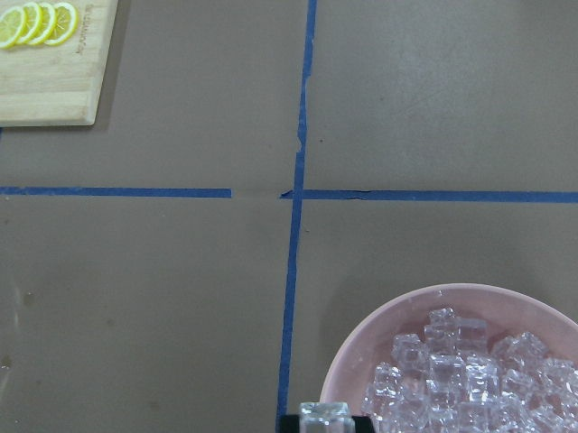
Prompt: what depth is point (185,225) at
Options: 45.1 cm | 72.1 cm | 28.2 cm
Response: 45.1 cm

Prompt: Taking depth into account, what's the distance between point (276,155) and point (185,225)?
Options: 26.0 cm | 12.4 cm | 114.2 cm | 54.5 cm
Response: 12.4 cm

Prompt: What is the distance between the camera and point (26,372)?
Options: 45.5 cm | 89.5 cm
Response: 45.5 cm

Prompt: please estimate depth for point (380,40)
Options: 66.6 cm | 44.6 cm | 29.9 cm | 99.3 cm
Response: 44.6 cm

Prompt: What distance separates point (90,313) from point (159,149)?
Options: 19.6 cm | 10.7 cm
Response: 19.6 cm

